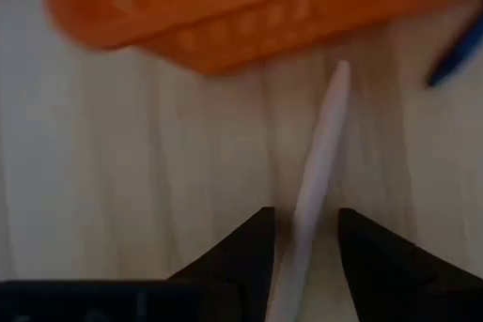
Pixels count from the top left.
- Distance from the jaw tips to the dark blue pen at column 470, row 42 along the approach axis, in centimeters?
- 1.3cm.
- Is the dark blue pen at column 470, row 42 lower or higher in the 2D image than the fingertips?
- Higher.
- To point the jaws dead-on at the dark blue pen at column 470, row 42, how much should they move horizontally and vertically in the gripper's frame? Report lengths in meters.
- Right 0.052m, up 0.062m.
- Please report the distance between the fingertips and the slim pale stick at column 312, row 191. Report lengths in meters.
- 0.017m.
